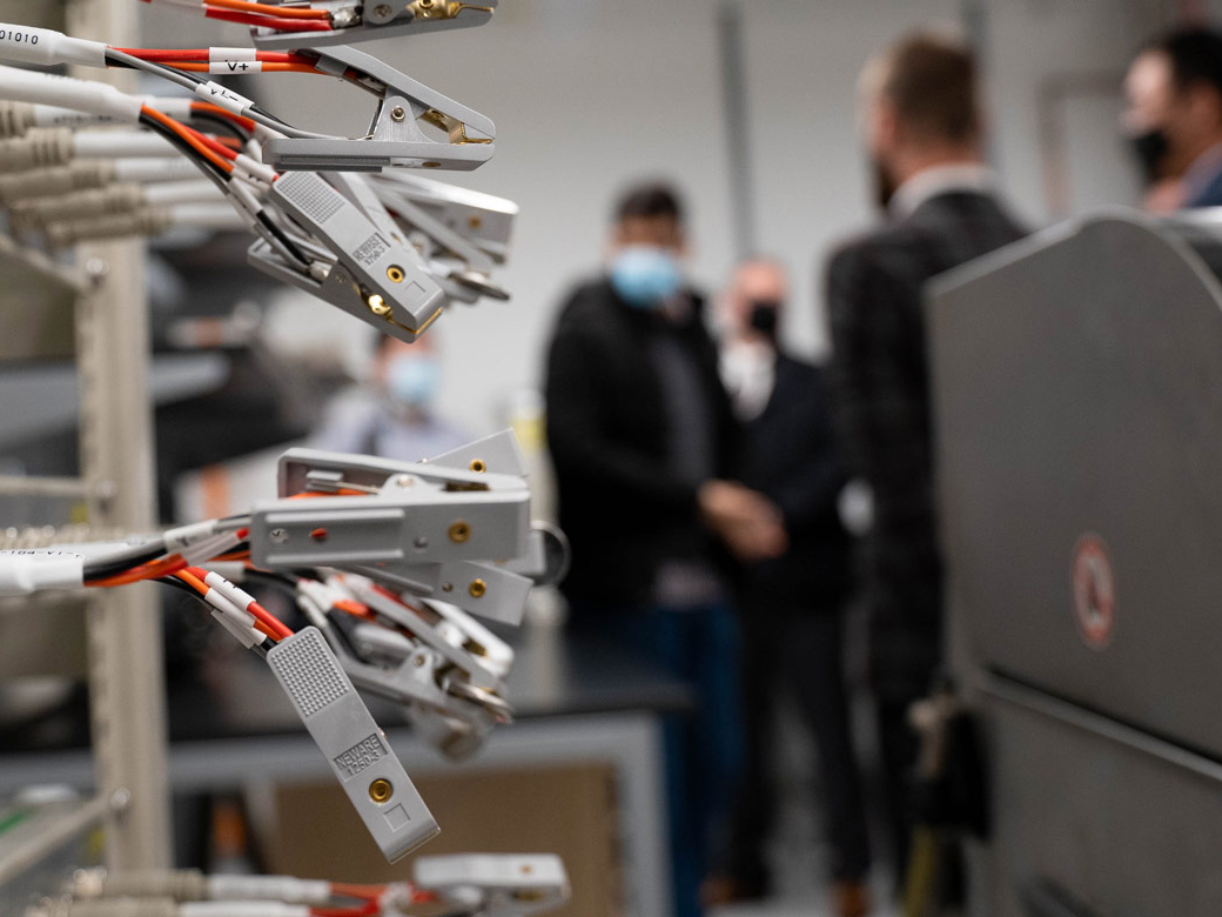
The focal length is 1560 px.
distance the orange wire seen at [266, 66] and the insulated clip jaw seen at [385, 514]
0.13 m

